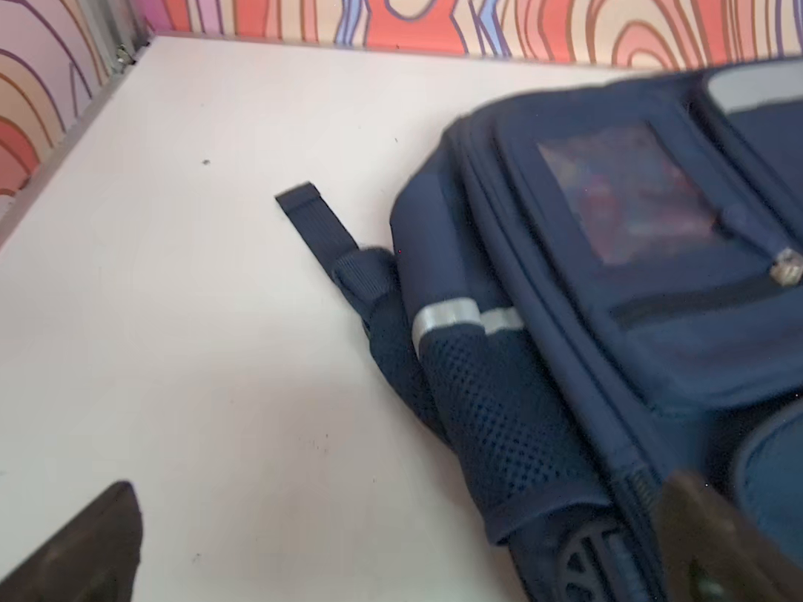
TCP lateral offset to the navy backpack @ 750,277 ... 16.9 cm right
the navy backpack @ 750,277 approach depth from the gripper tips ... 13.0 cm
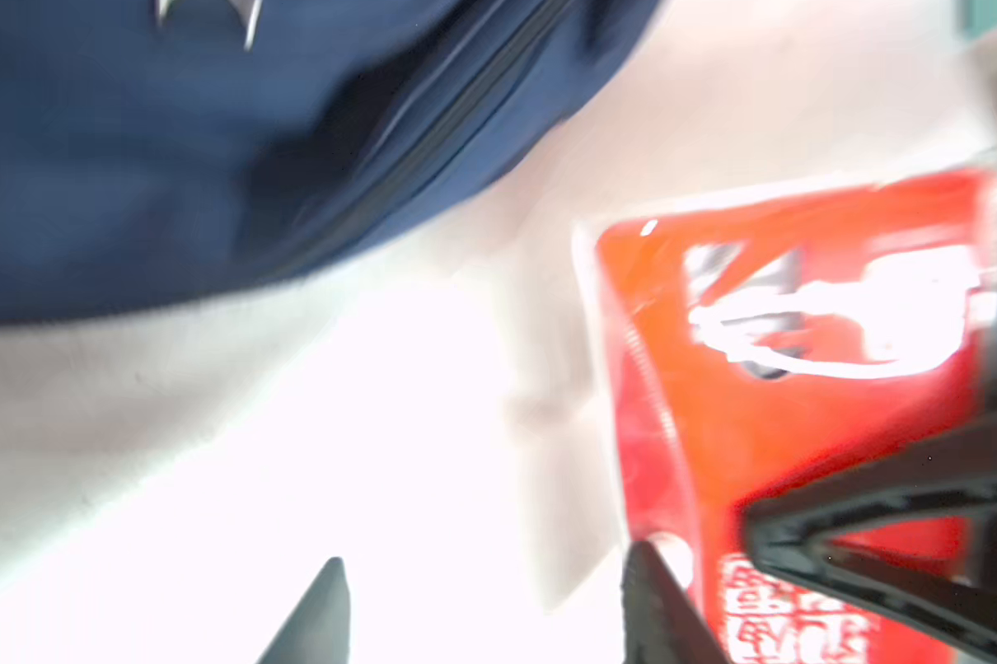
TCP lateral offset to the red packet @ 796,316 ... 7.6 cm right
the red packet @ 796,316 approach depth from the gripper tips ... 4.7 cm
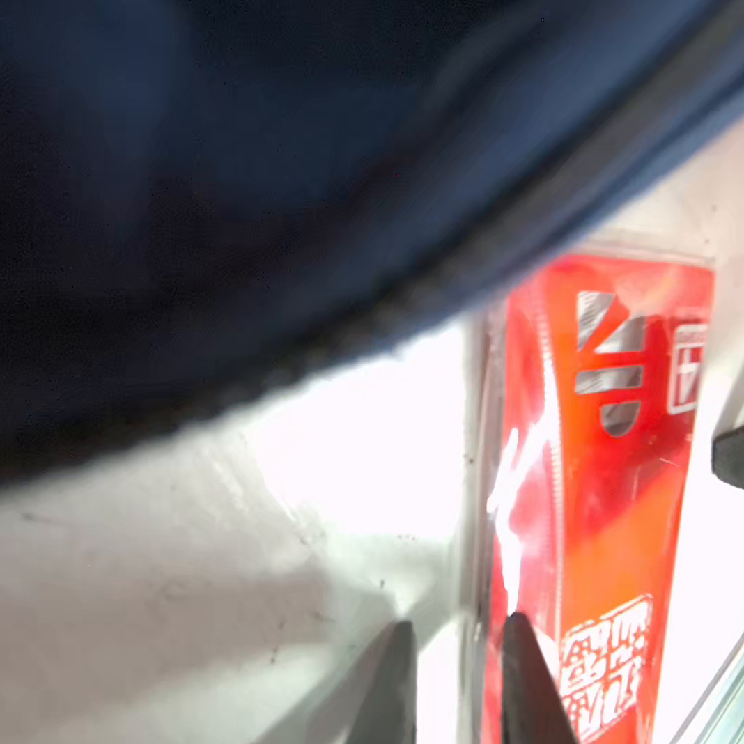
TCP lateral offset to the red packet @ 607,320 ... 3.9 cm right
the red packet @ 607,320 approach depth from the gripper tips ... 4.1 cm
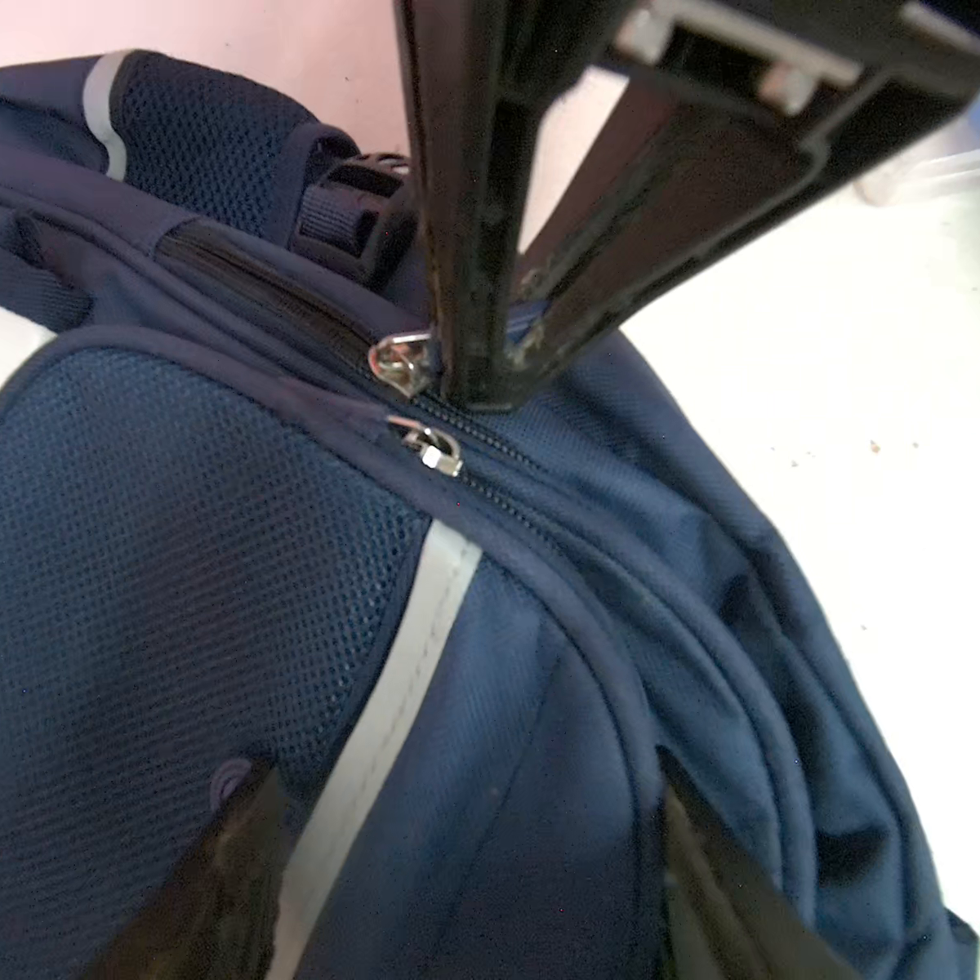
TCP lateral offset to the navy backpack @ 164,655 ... 5.3 cm left
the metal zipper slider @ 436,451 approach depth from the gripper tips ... 3.2 cm
